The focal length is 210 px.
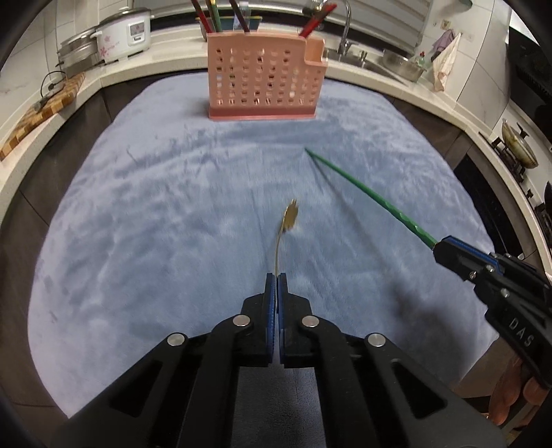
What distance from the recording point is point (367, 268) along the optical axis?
0.187 meters

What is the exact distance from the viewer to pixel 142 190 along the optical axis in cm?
19.8

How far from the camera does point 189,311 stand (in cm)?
14.6

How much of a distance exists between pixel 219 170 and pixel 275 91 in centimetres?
16.3

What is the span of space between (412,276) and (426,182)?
183 mm

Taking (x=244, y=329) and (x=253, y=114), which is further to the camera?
(x=253, y=114)

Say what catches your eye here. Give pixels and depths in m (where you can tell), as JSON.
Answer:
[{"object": "wooden board", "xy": [44, 112]}, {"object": "holder", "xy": [263, 82], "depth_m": 0.263}, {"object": "gold spoon", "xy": [288, 219], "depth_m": 0.202}, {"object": "rice cooker", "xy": [124, 33]}, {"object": "blue cloth", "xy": [155, 224], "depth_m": 0.179}, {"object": "chopstick", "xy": [371, 193]}]

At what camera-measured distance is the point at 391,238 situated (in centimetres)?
20.9

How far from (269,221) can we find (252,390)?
0.491 feet

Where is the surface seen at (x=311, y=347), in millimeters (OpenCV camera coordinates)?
(13, 47, 69)

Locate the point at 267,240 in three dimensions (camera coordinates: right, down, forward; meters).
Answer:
(-0.008, 0.015, 0.191)

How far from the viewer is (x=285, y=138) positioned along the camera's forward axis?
0.924 feet

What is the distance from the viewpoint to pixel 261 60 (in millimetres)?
235

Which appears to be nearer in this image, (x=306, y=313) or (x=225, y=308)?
(x=306, y=313)

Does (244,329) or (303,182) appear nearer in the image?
(244,329)

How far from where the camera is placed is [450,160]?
824 millimetres

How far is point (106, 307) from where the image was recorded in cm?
12.9

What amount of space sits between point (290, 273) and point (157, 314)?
11.7 centimetres
